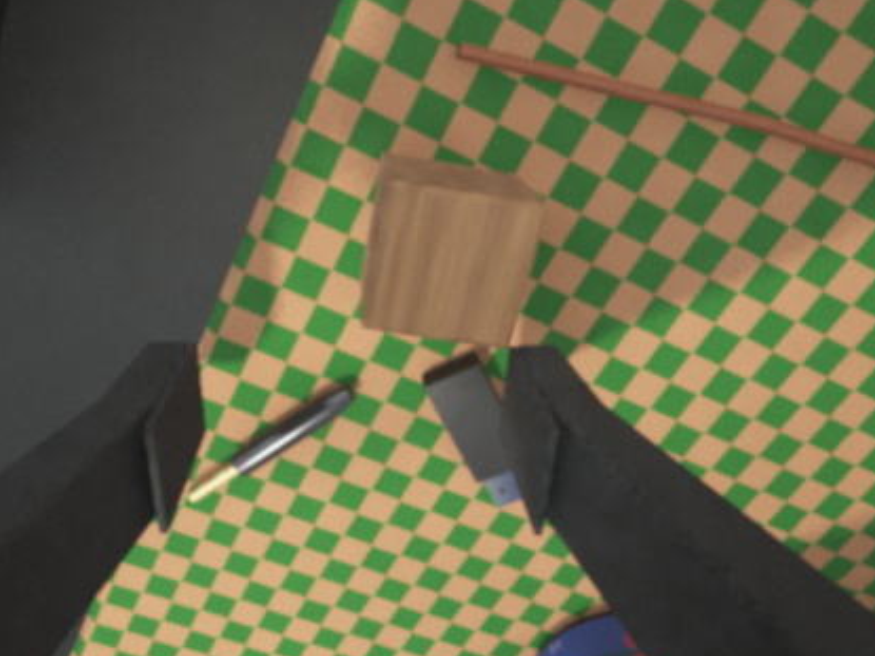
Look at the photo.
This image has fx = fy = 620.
The gripper-frame move from the fingertips to the plug @ <279, 439> is 2 centimetres to the left, 2 centimetres down and 1 centimetre forward.
From the end effector fingertips to the cube it is 4 centimetres.
The side-to-side move that centers the gripper on the plug @ <473, 422> is 3 centimetres to the right.
